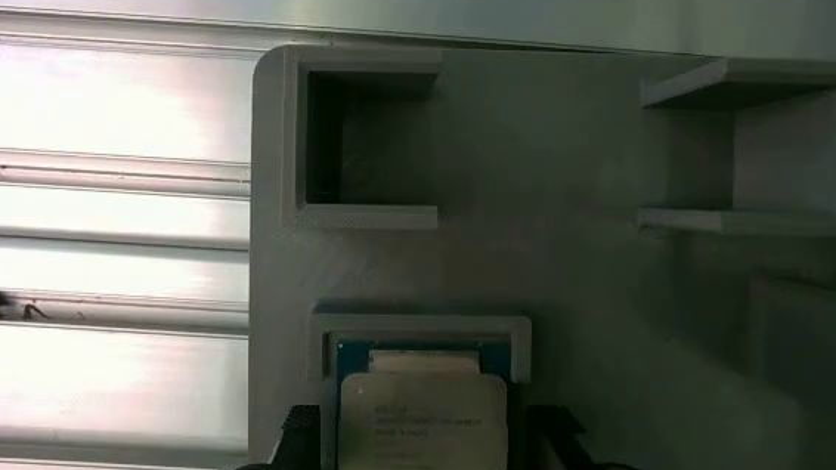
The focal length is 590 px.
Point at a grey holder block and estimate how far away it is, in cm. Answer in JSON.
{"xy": [765, 136], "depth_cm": 14.9}
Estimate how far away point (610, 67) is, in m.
0.161
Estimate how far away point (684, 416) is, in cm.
16.5
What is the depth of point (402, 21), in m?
0.166
